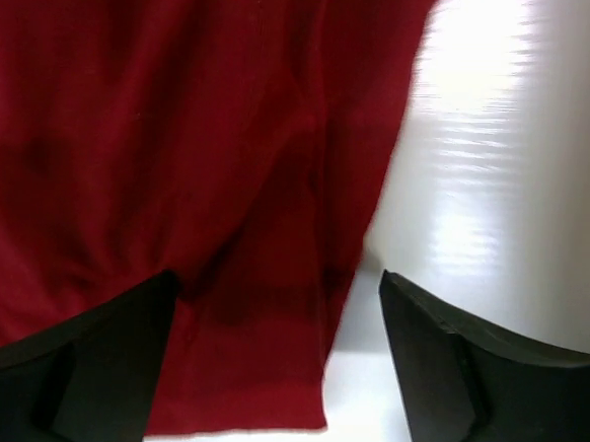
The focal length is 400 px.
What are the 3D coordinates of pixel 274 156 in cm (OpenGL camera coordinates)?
(-0.6, 1.9, -11.8)

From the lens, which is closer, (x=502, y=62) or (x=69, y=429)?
(x=69, y=429)

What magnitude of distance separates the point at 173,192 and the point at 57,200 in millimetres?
44

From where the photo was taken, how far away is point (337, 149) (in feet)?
0.403

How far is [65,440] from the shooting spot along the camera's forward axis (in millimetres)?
76

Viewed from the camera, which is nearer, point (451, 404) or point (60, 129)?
point (451, 404)

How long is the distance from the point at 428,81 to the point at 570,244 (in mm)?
76

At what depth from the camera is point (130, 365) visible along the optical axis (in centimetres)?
10.7

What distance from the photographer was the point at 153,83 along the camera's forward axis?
0.377 feet

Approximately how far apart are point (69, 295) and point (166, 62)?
0.098 meters

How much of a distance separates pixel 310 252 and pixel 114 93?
0.261ft

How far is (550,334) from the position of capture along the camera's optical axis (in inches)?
5.96

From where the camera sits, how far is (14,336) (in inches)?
6.61

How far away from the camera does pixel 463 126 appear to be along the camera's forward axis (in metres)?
0.126

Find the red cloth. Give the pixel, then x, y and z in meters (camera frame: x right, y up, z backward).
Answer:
[168, 140], at (-0.039, 0.025, -0.124)

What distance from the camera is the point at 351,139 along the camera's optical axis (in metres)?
0.121

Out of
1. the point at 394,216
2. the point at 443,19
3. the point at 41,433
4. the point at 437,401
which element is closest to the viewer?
the point at 41,433

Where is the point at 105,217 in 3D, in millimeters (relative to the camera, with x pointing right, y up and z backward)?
(-65, 1, -136)
